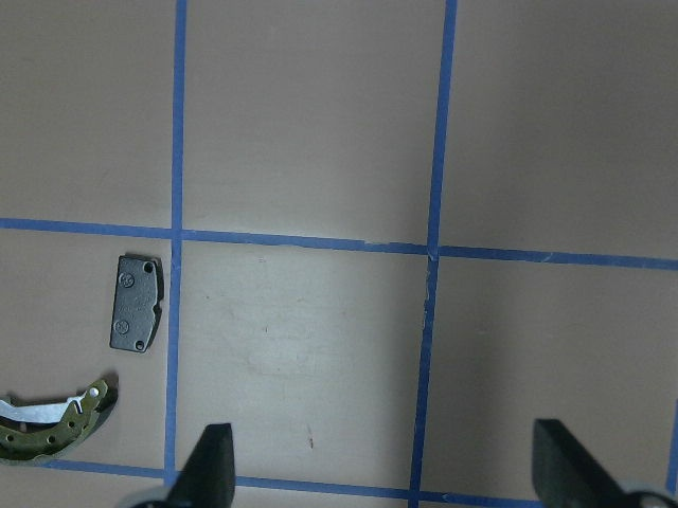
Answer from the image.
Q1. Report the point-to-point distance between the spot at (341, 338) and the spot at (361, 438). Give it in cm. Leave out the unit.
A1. 10.1

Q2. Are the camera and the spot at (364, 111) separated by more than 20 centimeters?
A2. Yes

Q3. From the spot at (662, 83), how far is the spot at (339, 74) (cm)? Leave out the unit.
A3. 28.4

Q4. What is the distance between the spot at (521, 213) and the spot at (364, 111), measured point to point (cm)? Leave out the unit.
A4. 16.9

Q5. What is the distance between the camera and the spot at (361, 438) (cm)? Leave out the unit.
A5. 47.3

